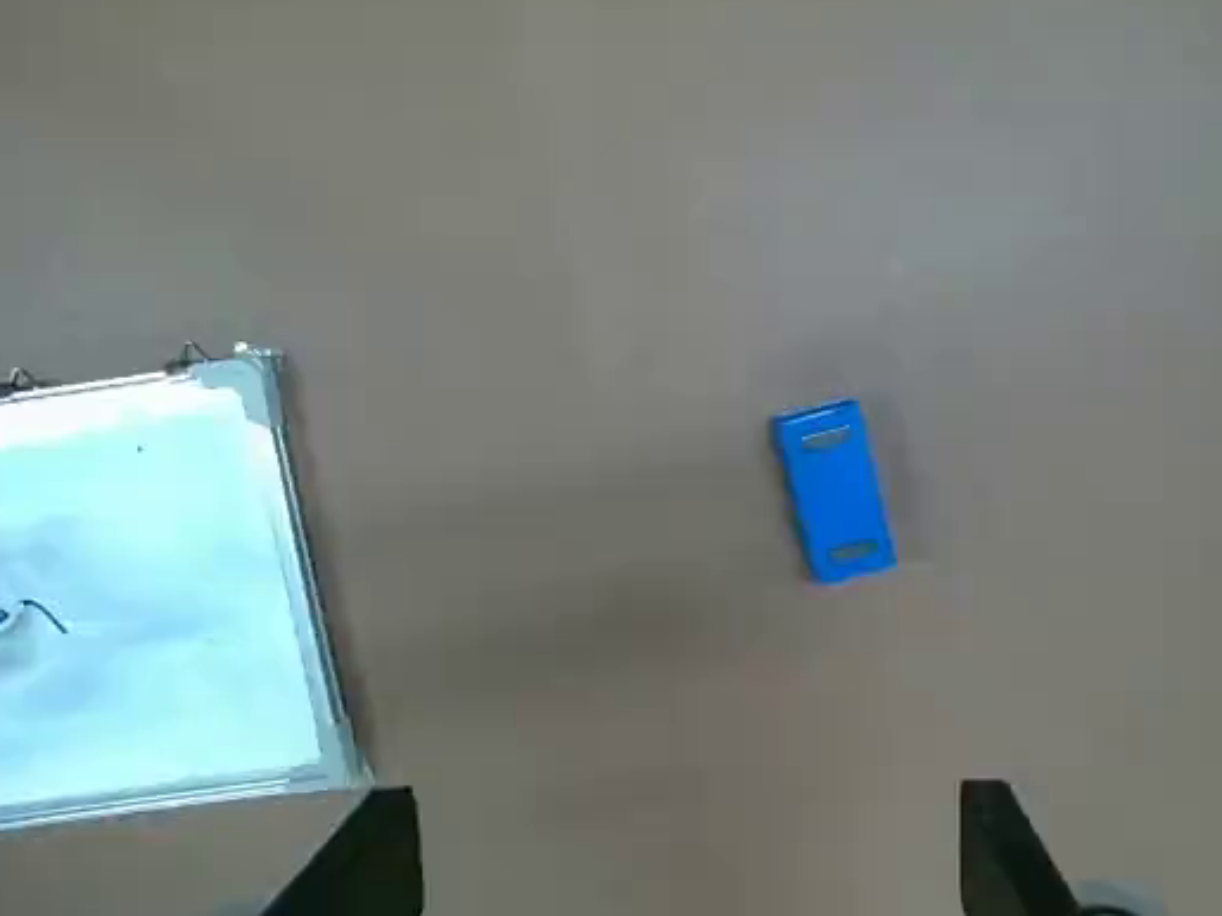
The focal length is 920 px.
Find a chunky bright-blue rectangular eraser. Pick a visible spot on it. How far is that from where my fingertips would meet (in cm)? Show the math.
Where the fingertips would meet: at (697, 788), depth ≈ 15.6 cm
Chunky bright-blue rectangular eraser: at (822, 440), depth ≈ 56.4 cm
Ahead = object depth - fingertip depth = 56.4 - 15.6 = 40.8 cm
Right of the fingertips ≈ 5.4 cm
Down from the fingertips ≈ -7.1 cm
Distance = √(ahead² + right² + down²) = √(40.8² + 5.4² + (-7.1)²) = 41.8 cm
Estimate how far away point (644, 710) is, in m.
0.62
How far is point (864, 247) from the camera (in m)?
0.58
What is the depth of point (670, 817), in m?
0.63
